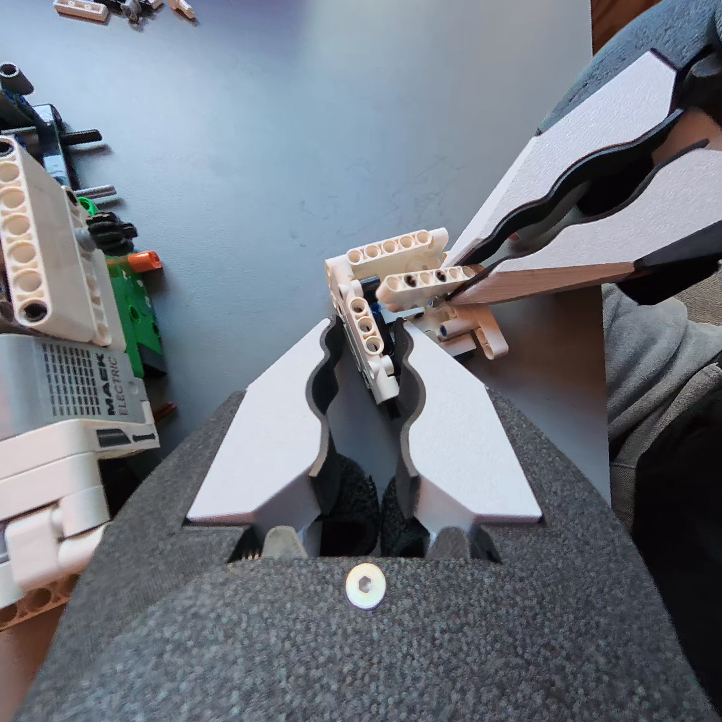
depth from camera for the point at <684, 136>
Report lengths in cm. The depth is 11.9 cm.
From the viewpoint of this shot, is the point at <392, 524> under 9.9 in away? Yes
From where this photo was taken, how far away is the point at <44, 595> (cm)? The camera is 9.5 cm from the point at <44, 595>.
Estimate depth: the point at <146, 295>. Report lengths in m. The depth is 0.142 m.
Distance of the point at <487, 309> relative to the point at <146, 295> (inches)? About 5.9 in.
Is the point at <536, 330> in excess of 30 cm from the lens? No
